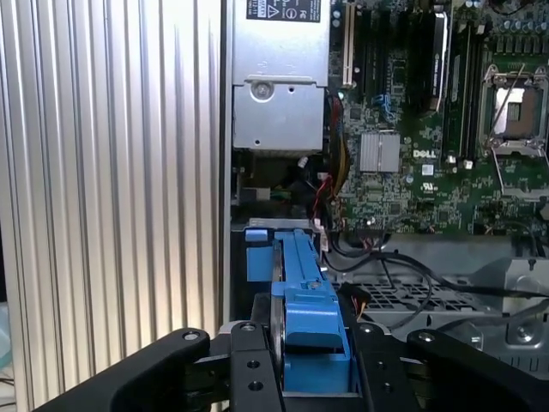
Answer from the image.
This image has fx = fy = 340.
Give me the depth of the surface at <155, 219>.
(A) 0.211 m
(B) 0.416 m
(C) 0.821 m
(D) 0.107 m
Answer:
B
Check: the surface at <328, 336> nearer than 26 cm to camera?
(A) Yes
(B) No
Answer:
A
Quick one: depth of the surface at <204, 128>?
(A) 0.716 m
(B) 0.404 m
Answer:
B
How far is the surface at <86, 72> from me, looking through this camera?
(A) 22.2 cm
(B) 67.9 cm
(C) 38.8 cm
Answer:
C
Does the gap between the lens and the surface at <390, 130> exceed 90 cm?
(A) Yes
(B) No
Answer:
B
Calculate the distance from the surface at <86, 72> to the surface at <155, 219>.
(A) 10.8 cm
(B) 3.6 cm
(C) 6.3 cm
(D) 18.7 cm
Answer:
D
